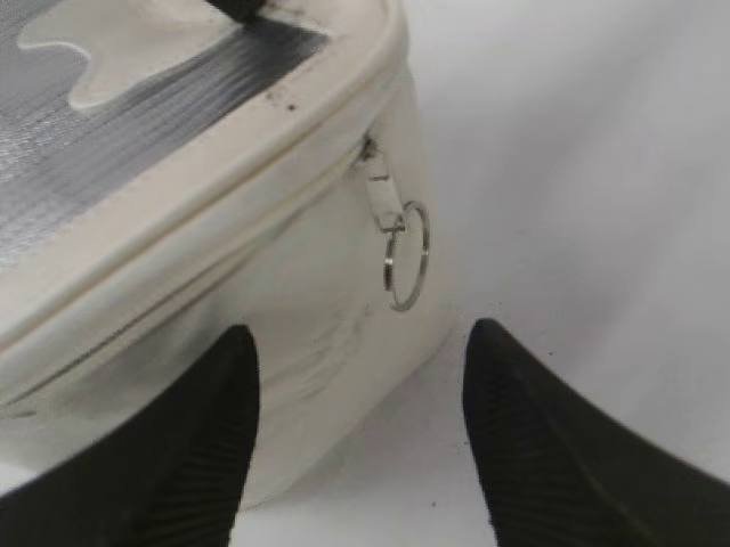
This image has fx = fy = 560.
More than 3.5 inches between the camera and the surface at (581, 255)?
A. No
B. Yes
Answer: B
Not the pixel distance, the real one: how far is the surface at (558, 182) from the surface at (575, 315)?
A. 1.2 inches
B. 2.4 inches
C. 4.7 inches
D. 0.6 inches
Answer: B
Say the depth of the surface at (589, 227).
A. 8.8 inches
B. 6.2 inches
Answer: A
